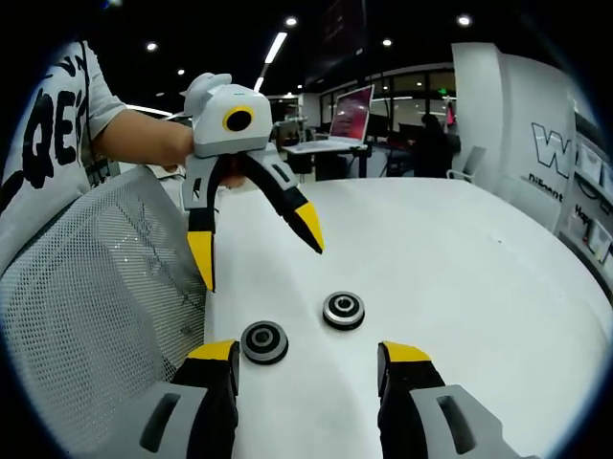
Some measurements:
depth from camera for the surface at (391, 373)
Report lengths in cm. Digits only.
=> 7.0
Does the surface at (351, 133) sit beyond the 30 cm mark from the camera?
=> Yes
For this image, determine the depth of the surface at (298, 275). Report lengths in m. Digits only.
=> 0.259
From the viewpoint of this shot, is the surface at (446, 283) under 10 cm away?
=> No
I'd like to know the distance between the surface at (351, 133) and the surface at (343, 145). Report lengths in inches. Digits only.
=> 3.1
